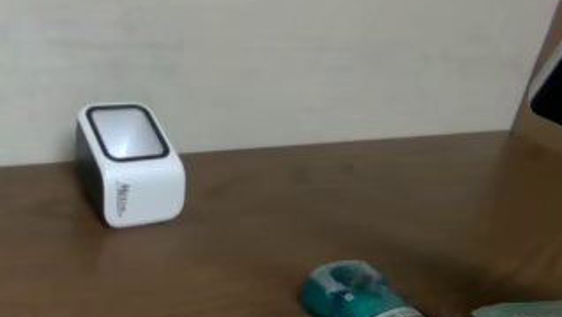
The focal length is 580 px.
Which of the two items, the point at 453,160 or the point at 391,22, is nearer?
the point at 391,22

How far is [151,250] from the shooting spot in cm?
53.1

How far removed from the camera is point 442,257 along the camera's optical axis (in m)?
0.643

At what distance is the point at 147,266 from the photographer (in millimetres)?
506

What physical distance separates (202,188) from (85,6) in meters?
0.241

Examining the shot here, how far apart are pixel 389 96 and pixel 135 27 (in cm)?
43.9

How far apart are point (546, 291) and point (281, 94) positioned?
15.35 inches

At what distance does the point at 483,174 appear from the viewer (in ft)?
2.962

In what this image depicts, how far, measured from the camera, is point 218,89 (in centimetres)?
73.9

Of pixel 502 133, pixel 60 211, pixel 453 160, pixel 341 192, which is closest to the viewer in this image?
pixel 60 211

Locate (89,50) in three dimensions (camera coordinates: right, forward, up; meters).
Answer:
(-0.214, 0.618, 0.120)

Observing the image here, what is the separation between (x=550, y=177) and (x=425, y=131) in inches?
7.71

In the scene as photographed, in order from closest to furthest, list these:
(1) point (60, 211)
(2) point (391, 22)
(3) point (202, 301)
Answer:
(3) point (202, 301), (1) point (60, 211), (2) point (391, 22)

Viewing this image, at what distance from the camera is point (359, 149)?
0.894 metres

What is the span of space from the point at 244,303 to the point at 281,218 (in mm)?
164

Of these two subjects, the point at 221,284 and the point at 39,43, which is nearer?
the point at 221,284

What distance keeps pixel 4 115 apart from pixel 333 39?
44.5cm

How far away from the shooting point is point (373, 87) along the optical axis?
898 mm

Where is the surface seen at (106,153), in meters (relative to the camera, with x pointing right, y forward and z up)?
(-0.171, 0.544, 0.005)

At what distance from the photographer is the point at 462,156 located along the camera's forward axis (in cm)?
96.1

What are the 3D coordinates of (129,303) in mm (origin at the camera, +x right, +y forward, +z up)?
(-124, 455, -119)

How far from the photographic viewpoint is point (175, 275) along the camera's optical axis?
1.657ft

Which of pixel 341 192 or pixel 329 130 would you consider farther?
pixel 329 130
